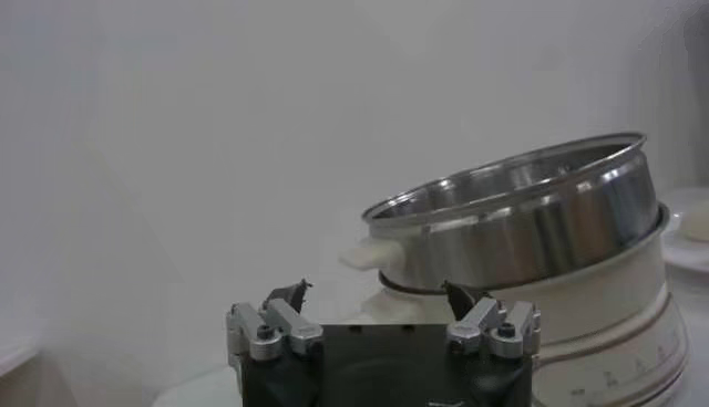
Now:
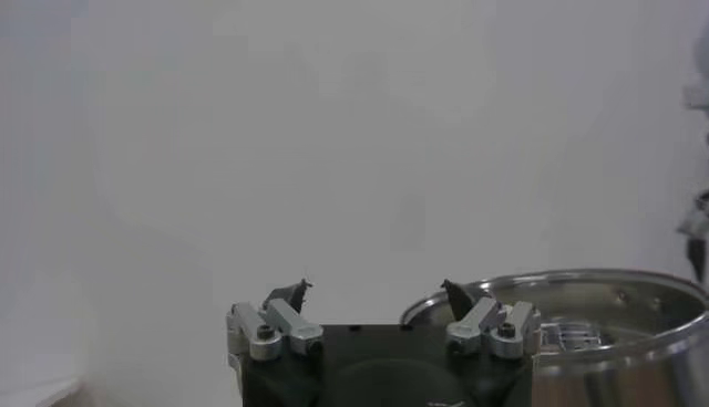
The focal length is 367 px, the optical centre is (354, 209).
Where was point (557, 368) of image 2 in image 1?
[513, 208]
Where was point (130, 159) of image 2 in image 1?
[46, 101]
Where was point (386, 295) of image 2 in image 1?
[349, 216]
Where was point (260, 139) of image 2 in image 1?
[194, 66]
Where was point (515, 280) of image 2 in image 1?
[472, 173]
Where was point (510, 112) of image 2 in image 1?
[453, 15]
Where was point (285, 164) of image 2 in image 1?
[225, 90]
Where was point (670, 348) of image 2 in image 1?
[612, 174]
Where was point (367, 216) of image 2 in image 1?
[320, 137]
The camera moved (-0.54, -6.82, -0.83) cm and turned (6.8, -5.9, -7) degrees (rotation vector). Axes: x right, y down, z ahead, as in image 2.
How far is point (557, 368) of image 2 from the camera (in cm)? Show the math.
Match in image 1: (513, 208)
Lens distortion: small
Corrected for the turn = (513, 208) rotated by (-6.8, 5.9, 7) degrees = (558, 276)
Shift in y = 276 - 368 = -92 px
Pixels from centre = 276 - 209 = 67 px
Depth = (focal length × move down - pixels from centre × move ahead) / shift = (367 × (-6.82) - 67 × (-0.83)) / (-92) = (-2502.94 - (-55.61)) / (-92) = -2447.33 / (-92) = 26.6 cm
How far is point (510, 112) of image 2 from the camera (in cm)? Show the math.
Match in image 1: (453, 15)
Lens distortion: small
Corrected for the turn = (453, 15) rotated by (-6.8, 5.9, 7) degrees = (509, 77)
Shift in y = 77 - 112 = -35 px
Pixels from centre = 77 - 209 = -132 px
Depth = (focal length × move down - pixels from centre × move ahead) / shift = (367 × (-6.82) - (-132) × (-0.83)) / (-35) = (-2502.94 - 109.56) / (-35) = -2612.5 / (-35) = 74.6 cm
